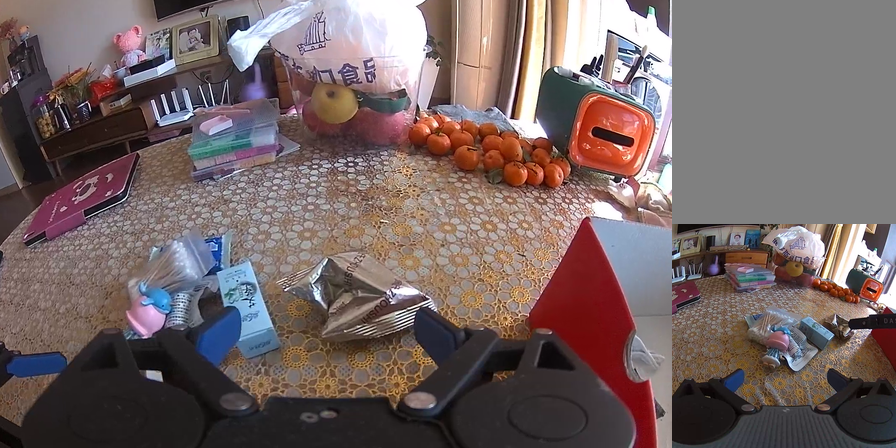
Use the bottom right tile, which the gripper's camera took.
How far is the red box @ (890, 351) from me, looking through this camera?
It's 27.4 centimetres away.

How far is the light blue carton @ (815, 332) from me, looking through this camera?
It's 24.9 centimetres away.

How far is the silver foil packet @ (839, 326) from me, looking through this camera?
It's 29.4 centimetres away.

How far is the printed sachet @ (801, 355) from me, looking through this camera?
It's 22.5 centimetres away.

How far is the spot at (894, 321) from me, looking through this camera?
It's 11.6 centimetres away.

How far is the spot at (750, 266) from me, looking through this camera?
It's 41.3 centimetres away.

